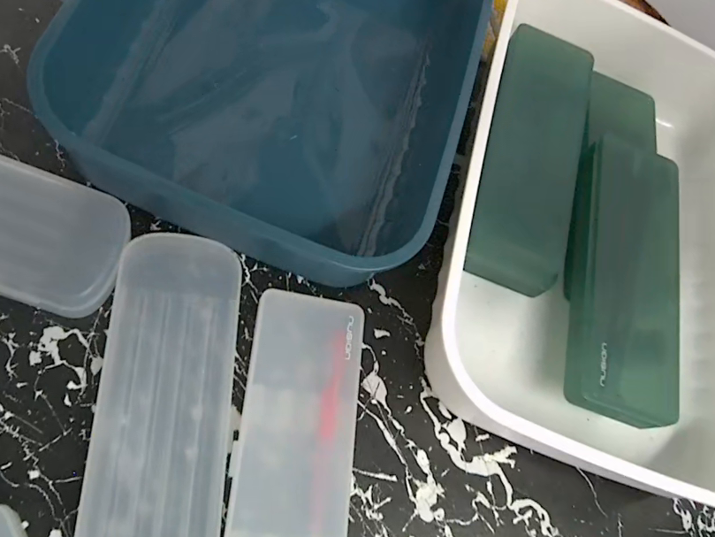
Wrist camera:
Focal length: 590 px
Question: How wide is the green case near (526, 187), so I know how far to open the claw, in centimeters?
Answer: 6.9

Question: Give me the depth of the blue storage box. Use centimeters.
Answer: 45.7

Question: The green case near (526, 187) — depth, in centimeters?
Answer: 40.8

